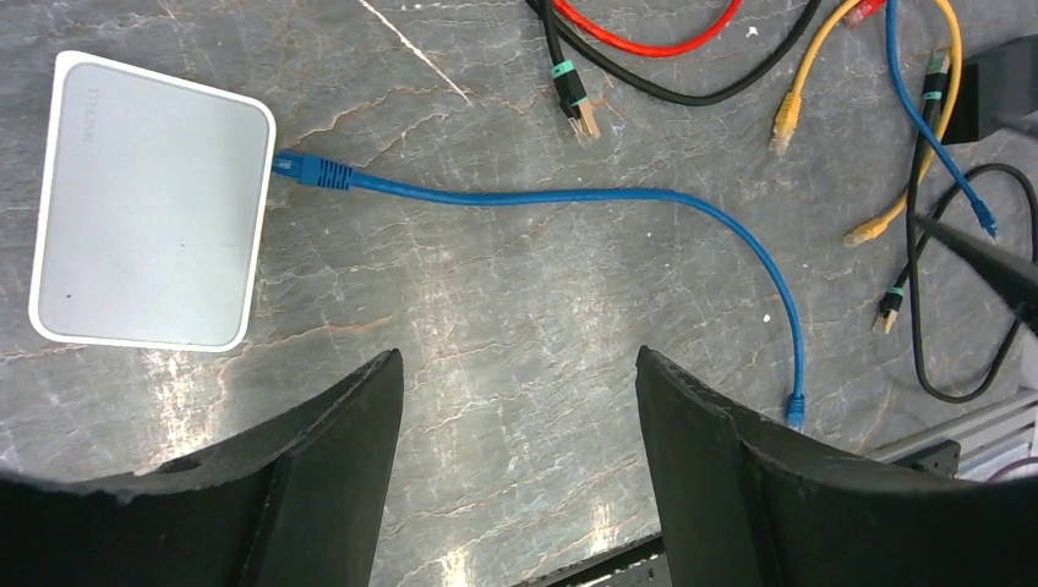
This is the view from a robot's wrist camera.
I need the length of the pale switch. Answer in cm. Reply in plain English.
close to 10.3cm
